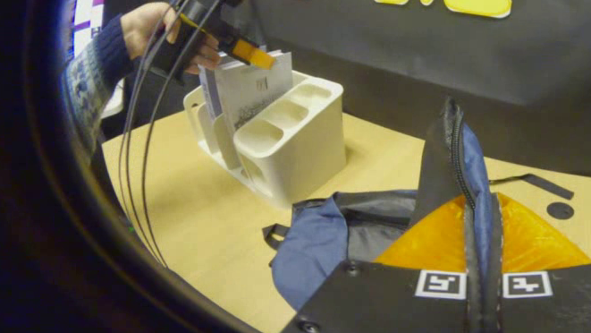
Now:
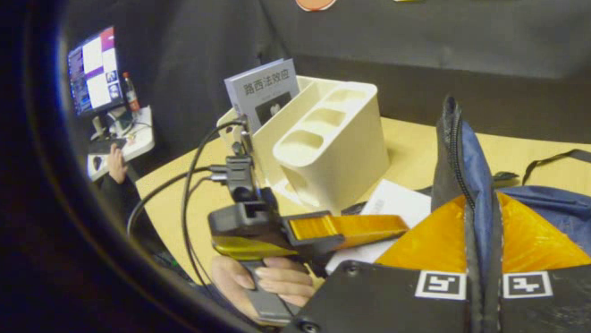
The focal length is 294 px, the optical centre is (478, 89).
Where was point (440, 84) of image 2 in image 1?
[407, 92]
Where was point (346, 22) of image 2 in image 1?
[325, 15]
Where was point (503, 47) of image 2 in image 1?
[473, 65]
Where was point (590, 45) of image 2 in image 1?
[558, 75]
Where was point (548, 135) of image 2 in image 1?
[505, 157]
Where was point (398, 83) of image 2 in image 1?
[366, 85]
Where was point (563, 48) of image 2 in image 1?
[531, 75]
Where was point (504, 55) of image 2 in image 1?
[472, 73]
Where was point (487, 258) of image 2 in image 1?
on the gripper
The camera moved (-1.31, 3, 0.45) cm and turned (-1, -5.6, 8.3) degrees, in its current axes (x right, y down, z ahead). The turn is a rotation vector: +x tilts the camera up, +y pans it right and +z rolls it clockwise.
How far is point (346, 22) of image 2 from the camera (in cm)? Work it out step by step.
Match in image 1: (325, 15)
Lens distortion: too large to triangulate
Depth by eye: about 77.4 cm
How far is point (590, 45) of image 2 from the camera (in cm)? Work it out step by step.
Match in image 1: (558, 75)
Lens distortion: too large to triangulate
Depth by eye: about 52.3 cm
